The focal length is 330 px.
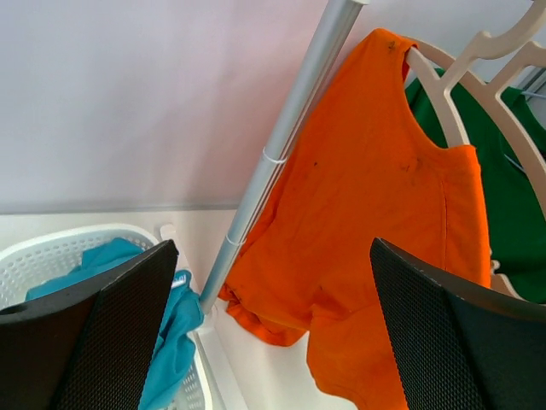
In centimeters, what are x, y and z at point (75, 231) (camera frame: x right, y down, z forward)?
(-30.8, 3.6, 50.8)

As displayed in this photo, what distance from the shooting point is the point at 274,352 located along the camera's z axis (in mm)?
557

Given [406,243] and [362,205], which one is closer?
[406,243]

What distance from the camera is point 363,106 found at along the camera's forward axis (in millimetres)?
422

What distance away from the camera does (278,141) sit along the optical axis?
0.267 metres

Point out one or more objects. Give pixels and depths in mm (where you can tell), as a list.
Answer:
- orange t-shirt (376, 196): 351 mm
- teal garment (171, 333): 438 mm
- beige hanger (475, 79)
- white basket (51, 251): 496 mm

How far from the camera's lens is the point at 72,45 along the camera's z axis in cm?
39.7

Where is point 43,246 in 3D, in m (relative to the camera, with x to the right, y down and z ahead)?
(-0.341, 0.057, 0.486)

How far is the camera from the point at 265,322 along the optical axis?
0.561 metres

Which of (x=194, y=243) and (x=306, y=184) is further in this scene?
(x=194, y=243)

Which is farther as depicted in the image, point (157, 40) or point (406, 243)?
point (157, 40)

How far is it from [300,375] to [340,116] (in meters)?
0.416

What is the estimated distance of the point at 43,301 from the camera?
8.3cm

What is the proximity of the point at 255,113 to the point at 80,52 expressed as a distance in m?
0.255

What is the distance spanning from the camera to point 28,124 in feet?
1.519

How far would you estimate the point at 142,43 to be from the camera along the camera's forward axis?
1.368 feet

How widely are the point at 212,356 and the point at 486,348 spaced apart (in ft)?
1.668

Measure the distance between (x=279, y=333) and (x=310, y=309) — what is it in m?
0.190
